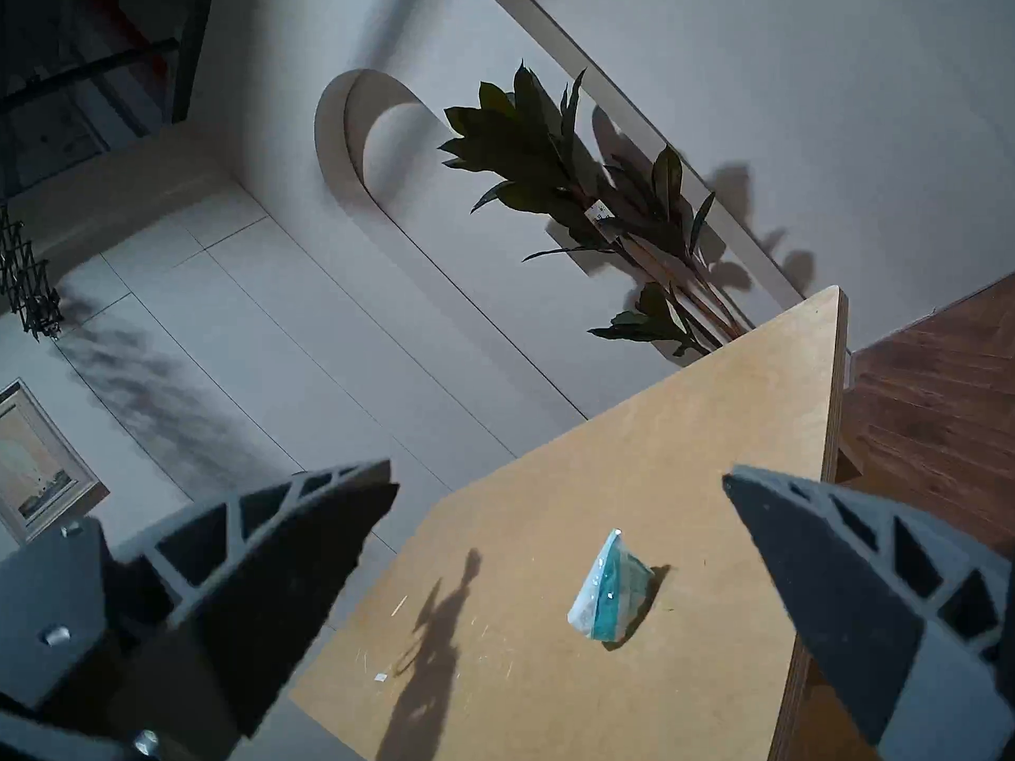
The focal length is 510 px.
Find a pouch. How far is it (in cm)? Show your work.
Pixel: (610, 598)
Edge pixels: (591, 639), (636, 555)
Size in the image = √((636 - 591)² + (639 - 555)²) = 95 px
Physical size ≈ 7.4 cm
Distance = focal length × physical size / size in the image = 510 × 7.4 / 95 = 39.7 cm
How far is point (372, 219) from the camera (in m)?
2.447
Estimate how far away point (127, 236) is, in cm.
209.5
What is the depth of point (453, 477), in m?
2.545
